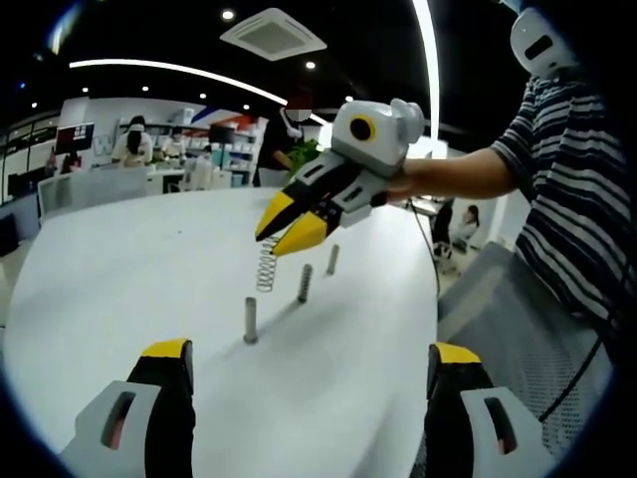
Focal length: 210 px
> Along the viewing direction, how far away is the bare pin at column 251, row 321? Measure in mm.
about 202 mm
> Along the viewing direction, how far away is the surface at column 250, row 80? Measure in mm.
about 3341 mm
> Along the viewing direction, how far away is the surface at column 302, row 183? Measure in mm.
about 199 mm
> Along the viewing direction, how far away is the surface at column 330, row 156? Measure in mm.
about 219 mm
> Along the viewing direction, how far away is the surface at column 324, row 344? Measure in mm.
about 233 mm
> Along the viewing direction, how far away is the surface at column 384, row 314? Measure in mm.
about 306 mm
